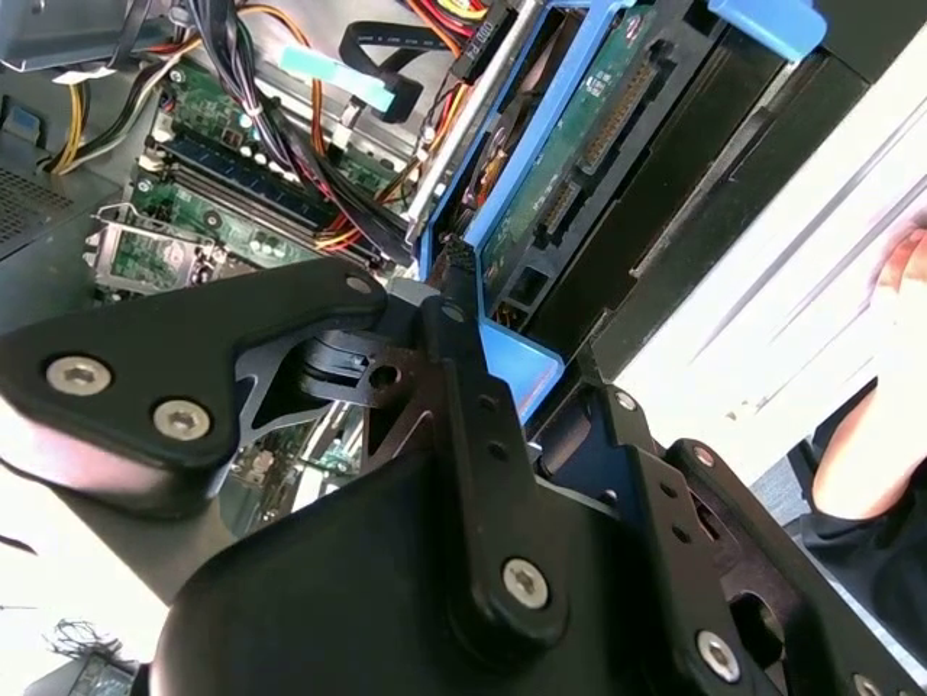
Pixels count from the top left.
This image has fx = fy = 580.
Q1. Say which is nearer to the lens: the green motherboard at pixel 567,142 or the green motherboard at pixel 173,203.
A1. green motherboard at pixel 567,142

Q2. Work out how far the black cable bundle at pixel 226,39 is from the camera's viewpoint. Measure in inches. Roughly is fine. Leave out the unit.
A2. 10

